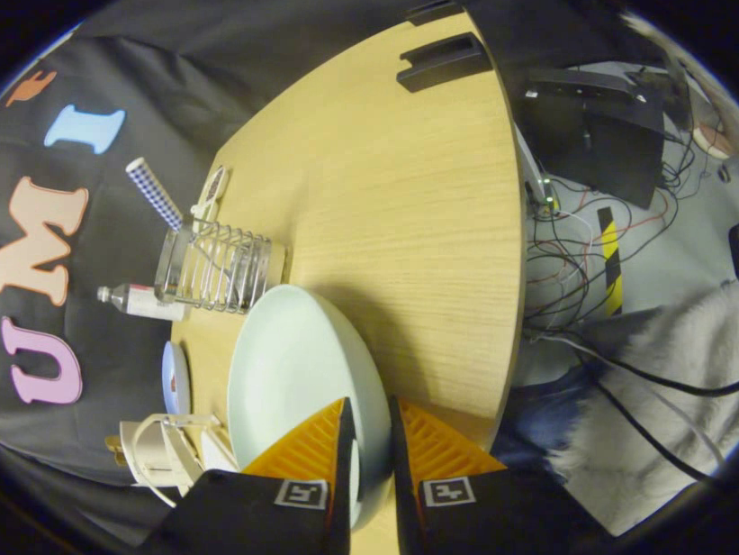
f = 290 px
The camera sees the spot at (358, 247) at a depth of 19.4 centimetres.
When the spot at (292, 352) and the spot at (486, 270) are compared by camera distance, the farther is the spot at (292, 352).
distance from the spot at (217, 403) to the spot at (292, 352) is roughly 24.5 centimetres
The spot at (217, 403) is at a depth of 33.9 centimetres.
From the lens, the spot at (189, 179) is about 73.6 centimetres away.
